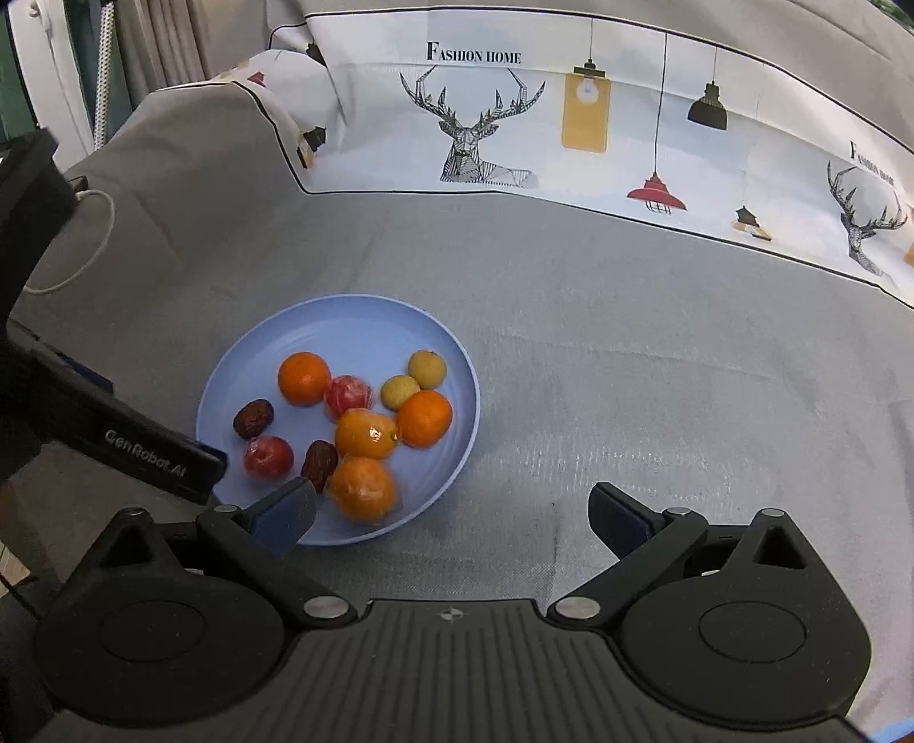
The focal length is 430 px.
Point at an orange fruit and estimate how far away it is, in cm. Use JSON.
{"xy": [303, 378], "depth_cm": 28.6}
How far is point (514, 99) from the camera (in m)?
0.46
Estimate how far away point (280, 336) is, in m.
0.33
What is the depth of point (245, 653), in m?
0.04
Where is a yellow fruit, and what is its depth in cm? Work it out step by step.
Pixel: (427, 367)
Edges: (413, 353), (440, 383)
Size in pixels = √((440 − 413)² + (383 − 353)²) = 40 px
Actual size ≈ 2.8 cm
Distance from the camera = focal length × actual size / size in pixels = 430 × 2.8 / 40 = 30.1 cm
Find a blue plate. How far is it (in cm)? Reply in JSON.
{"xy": [366, 336], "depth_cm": 32.6}
